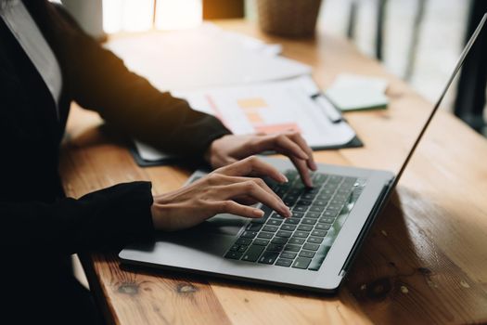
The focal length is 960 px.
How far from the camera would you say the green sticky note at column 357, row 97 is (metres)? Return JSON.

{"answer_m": 1.34}

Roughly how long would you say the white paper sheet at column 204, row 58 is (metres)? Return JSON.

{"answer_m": 0.32}

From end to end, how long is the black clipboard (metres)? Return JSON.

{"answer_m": 0.29}

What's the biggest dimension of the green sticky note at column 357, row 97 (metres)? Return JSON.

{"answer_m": 0.09}

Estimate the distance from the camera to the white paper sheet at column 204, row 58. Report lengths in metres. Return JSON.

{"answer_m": 1.50}

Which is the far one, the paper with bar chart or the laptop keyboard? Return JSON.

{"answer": "paper with bar chart"}

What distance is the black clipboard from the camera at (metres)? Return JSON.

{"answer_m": 1.20}

